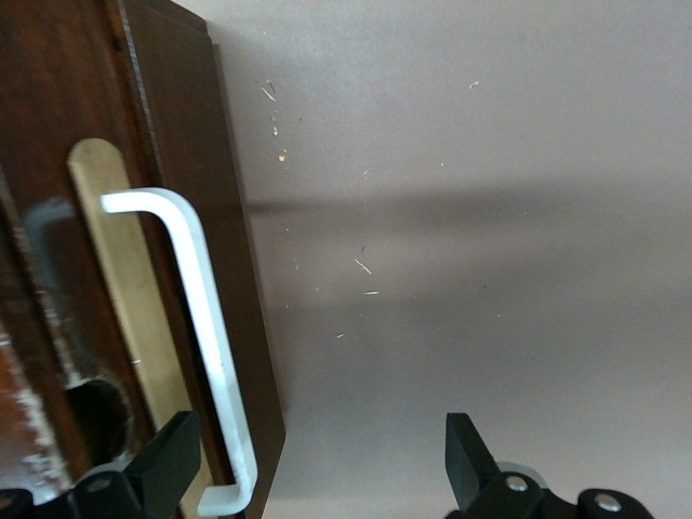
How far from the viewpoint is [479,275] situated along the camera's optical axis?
1.066 feet

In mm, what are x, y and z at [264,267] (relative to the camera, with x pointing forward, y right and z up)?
(335, -68, -3)

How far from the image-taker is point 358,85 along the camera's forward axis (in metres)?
0.287

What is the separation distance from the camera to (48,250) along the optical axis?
0.444 feet

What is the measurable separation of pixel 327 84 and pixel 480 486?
26.0 cm

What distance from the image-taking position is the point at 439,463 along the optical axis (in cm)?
38.9

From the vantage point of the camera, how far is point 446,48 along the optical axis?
27.5cm

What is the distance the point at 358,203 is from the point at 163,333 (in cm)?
17.0

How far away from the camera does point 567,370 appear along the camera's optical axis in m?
0.346

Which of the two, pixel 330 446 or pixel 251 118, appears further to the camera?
pixel 330 446

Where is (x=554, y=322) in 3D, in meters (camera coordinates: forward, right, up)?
(0.333, 0.164, -0.047)

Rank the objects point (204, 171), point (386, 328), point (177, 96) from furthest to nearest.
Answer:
point (386, 328), point (204, 171), point (177, 96)

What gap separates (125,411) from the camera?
6.62 inches

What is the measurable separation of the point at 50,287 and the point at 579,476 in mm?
438

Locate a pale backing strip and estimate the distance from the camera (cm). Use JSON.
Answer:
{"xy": [131, 325], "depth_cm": 17.2}

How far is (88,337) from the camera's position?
5.91 inches

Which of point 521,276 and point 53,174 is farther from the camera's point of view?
point 521,276

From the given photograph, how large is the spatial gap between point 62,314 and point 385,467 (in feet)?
1.105
